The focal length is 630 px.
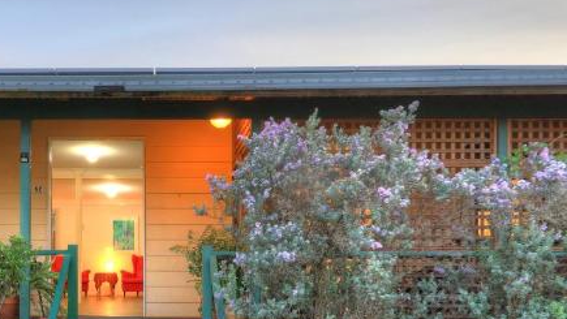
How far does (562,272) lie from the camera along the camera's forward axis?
539cm

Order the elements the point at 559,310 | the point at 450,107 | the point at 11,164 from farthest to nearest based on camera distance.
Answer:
the point at 11,164
the point at 450,107
the point at 559,310

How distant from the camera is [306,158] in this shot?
16.4ft

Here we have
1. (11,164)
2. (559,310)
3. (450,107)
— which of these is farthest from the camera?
(11,164)

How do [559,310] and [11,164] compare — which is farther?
[11,164]

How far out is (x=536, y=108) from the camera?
6.62 metres

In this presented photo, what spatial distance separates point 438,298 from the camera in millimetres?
5218

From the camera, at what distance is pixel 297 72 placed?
237 inches

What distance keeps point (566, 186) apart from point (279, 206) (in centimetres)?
205

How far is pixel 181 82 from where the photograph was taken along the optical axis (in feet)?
18.3

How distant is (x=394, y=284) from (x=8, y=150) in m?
5.25

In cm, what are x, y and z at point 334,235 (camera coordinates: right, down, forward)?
(36, 58, 495)

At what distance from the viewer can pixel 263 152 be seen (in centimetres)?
511

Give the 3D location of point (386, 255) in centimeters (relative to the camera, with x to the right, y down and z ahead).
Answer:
(73, 73, 492)

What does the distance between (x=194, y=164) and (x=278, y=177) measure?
3.23 m

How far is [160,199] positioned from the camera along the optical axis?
26.1 feet

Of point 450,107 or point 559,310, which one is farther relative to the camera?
point 450,107

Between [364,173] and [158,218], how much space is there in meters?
3.73

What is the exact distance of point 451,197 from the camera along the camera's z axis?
5.25 meters

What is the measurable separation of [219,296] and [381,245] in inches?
52.0

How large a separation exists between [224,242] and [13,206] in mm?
3090

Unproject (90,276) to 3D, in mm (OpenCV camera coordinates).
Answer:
(-3277, 1993, 10195)
